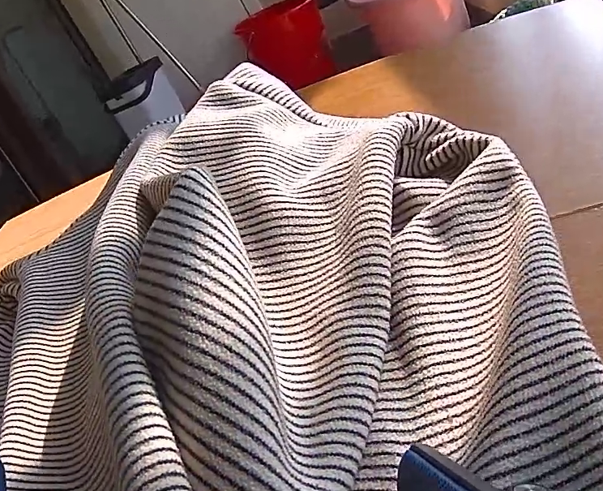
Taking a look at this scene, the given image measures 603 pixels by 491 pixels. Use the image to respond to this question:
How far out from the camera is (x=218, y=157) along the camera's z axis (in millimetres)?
220

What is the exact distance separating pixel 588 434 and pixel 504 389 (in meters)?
0.023

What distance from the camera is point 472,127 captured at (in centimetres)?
29.8

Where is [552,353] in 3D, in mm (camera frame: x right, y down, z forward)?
(54, 21, 119)

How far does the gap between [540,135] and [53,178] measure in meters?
1.642

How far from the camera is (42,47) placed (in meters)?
2.141

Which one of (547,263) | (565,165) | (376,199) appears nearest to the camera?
(547,263)

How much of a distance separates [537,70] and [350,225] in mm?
200

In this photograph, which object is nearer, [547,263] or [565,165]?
[547,263]

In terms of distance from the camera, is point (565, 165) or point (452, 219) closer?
point (452, 219)

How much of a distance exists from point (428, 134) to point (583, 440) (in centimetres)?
15.2

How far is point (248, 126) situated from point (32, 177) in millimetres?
1597

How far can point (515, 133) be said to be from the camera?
27.5 centimetres

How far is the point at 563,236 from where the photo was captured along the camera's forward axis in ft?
0.669

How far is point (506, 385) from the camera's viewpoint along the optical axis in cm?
12.1

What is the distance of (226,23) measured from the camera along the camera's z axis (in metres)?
2.314

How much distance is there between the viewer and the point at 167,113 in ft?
6.665

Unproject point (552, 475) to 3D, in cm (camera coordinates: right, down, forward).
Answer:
(4.9, 4.2, 10.2)

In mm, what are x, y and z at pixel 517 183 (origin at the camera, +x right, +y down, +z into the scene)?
(78, -23, 207)

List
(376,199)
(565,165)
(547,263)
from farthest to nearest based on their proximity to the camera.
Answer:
(565,165) → (376,199) → (547,263)

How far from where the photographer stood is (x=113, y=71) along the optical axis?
7.626 ft
